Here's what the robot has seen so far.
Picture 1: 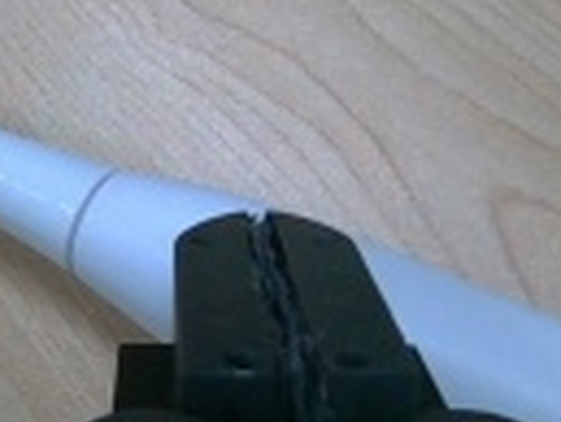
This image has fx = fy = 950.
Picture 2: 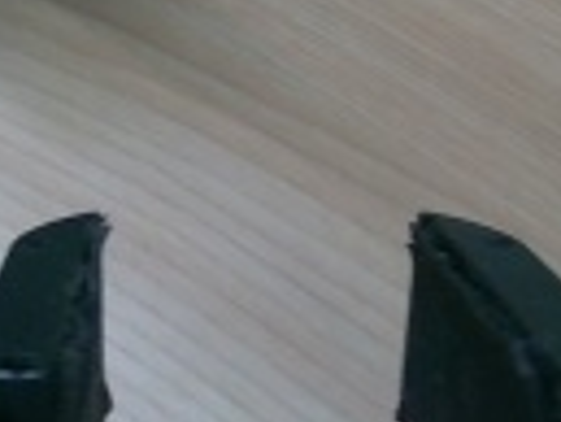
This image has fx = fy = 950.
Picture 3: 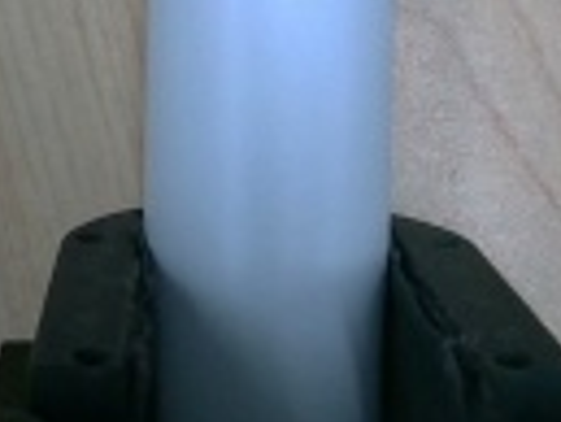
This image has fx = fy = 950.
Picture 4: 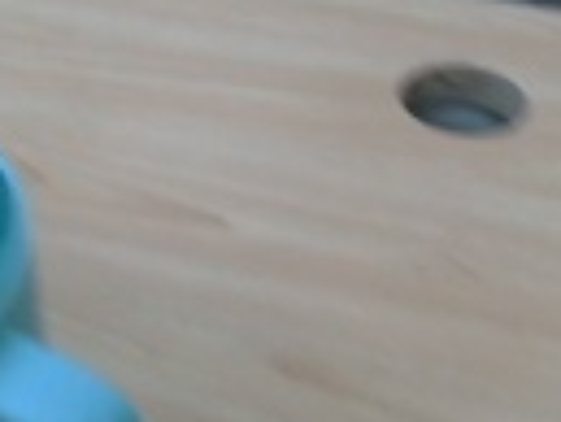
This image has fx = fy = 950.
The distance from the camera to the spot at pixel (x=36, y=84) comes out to 39.0 centimetres.
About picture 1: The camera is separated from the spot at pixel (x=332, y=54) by 15.3 centimetres.
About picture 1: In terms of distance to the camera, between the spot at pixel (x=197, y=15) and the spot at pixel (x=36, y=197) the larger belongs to the spot at pixel (x=197, y=15).
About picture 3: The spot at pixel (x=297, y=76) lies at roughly 8.4 centimetres from the camera.
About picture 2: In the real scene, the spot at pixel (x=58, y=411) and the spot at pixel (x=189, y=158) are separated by 13.4 centimetres, point to point.
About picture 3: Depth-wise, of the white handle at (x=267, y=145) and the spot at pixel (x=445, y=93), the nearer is the white handle at (x=267, y=145).
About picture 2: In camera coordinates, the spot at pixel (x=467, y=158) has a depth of 21.0 centimetres.
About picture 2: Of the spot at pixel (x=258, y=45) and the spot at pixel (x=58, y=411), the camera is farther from the spot at pixel (x=258, y=45).
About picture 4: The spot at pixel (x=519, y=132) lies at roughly 37.4 centimetres from the camera.
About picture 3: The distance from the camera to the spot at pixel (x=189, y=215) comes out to 8.6 centimetres.
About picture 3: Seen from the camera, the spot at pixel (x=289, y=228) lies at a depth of 8.5 centimetres.
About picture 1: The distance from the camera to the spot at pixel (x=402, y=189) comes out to 14.2 centimetres.
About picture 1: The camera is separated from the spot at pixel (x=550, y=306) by 13.4 centimetres.
